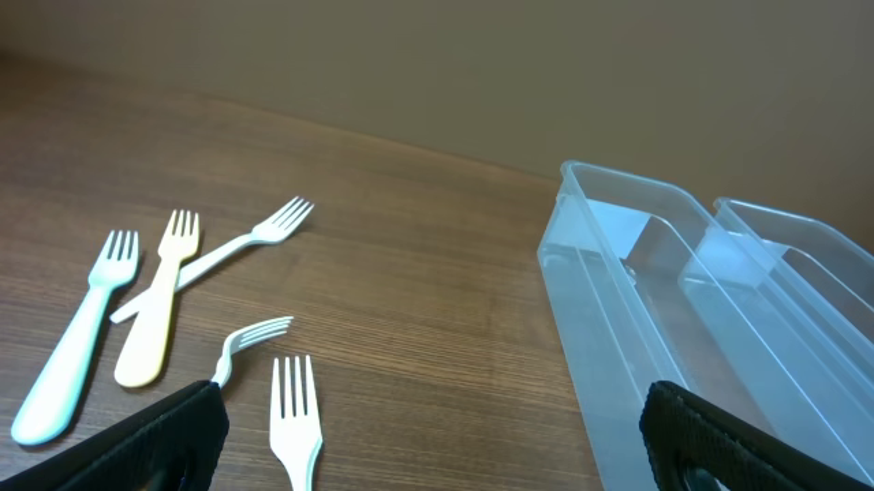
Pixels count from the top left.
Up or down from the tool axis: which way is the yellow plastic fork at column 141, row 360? Down
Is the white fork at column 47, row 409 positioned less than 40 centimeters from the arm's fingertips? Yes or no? Yes
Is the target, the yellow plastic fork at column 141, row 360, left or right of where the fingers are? Left
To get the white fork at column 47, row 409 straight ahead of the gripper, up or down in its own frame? Down
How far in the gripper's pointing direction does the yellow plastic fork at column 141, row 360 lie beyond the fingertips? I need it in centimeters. 12.4 centimeters
